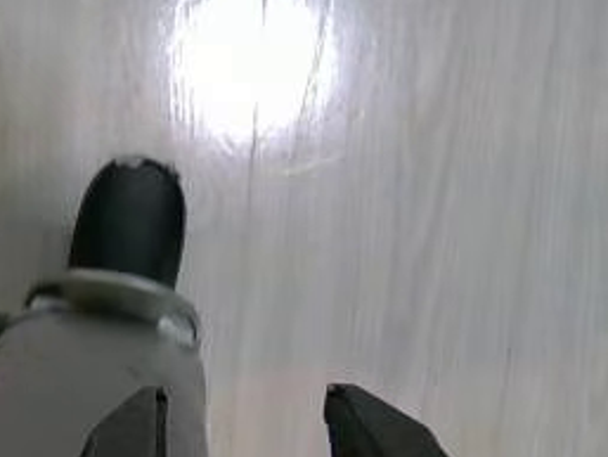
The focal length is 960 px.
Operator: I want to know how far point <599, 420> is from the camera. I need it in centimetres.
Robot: approximately 70 centimetres
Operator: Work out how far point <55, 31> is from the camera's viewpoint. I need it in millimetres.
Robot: approximately 597 millimetres
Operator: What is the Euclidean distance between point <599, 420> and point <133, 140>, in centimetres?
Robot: approximately 38 centimetres
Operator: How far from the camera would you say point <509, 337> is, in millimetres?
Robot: approximately 681 millimetres
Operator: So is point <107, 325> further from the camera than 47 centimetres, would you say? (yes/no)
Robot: no
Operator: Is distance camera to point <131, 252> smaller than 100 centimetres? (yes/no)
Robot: yes
